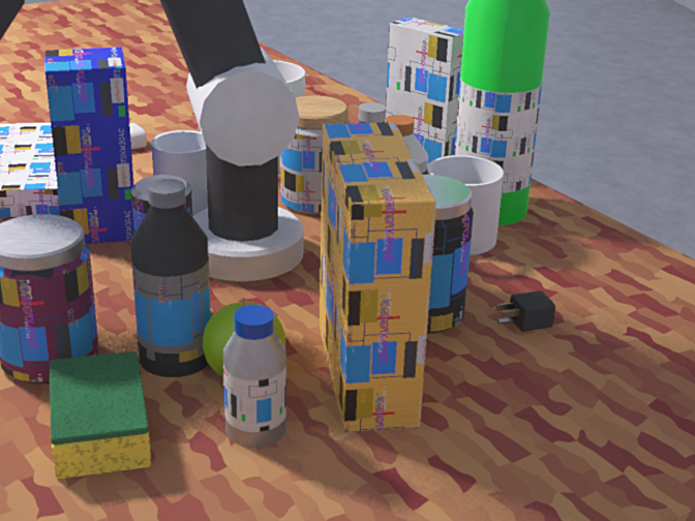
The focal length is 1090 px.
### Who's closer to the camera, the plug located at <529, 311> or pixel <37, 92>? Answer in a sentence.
In the comparison between the plug located at <529, 311> and pixel <37, 92>, the closer to the camera is the plug located at <529, 311>.

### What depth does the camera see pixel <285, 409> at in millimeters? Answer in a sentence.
Relative to the camera, pixel <285, 409> sits at a depth of 864 millimeters.

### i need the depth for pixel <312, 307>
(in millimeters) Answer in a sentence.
The distance between the lens and pixel <312, 307> is 1046 millimeters.

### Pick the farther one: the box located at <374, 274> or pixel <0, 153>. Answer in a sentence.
From the camera's viewpoint, the farther of the box located at <374, 274> and pixel <0, 153> is pixel <0, 153>.

